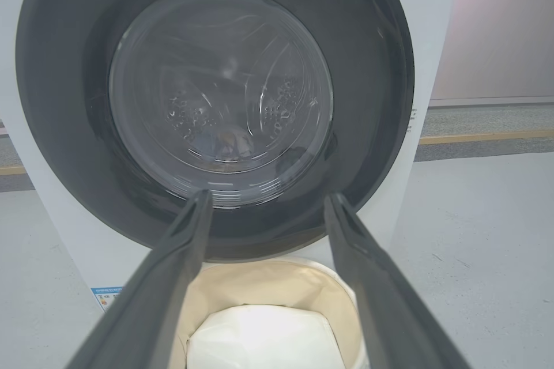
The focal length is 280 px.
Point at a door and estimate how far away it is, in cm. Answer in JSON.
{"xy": [215, 87], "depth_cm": 38.1}
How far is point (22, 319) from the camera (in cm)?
60.9
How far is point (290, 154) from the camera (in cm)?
43.0
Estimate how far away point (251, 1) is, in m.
0.309
